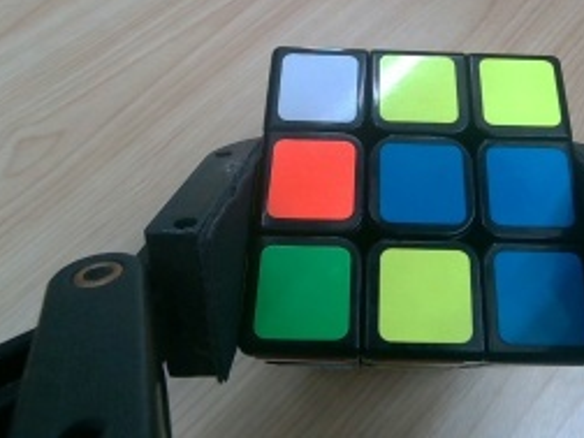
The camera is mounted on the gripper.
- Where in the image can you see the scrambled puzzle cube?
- (x=420, y=200)
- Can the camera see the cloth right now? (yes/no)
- no
